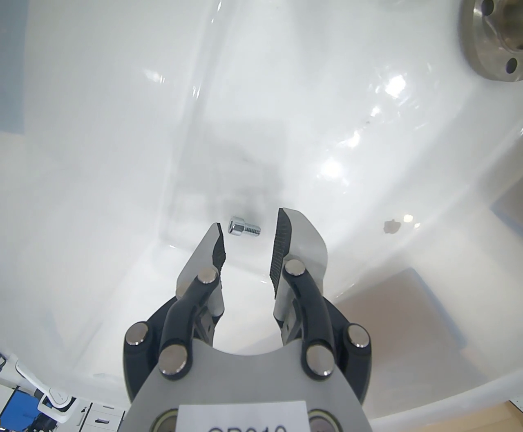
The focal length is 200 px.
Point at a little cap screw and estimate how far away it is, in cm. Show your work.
Location: (244, 228)
Edge pixels: (229, 224), (260, 234)
Size in the image = √((260 − 229)² + (234 − 224)²) = 33 px
Real size ≈ 2.5 cm
Distance from the camera = focal length × real size / size in the image = 200 × 2.5 / 33 = 15.2 cm
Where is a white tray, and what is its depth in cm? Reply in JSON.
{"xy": [102, 123], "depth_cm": 10.8}
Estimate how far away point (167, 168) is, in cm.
12.4
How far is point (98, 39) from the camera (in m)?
0.09
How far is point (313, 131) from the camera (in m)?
0.11
